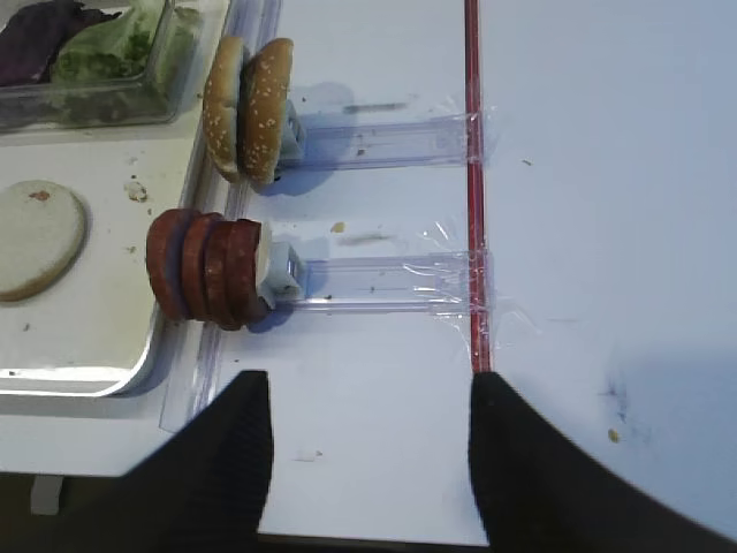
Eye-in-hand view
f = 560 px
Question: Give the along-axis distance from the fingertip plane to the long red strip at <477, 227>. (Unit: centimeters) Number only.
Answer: 24.2

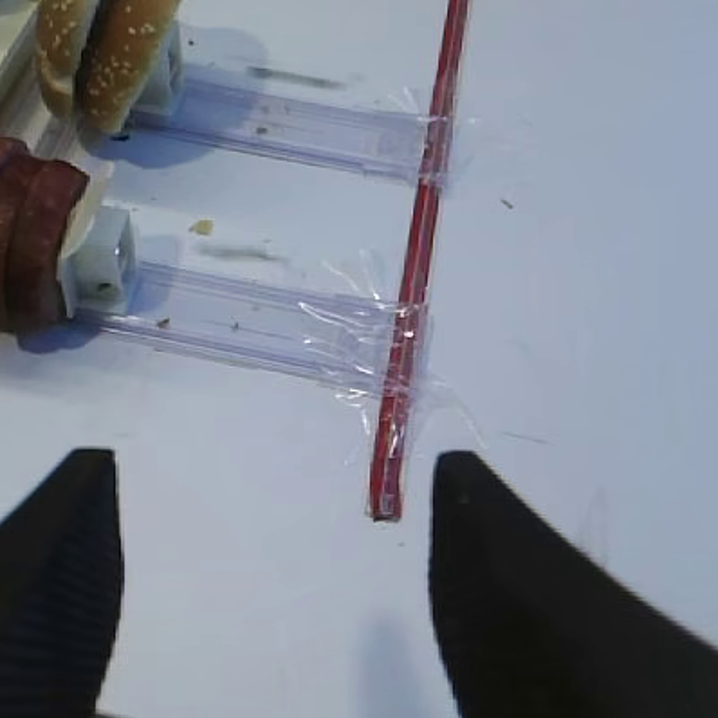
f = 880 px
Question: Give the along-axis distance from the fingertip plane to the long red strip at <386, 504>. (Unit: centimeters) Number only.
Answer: 15.1

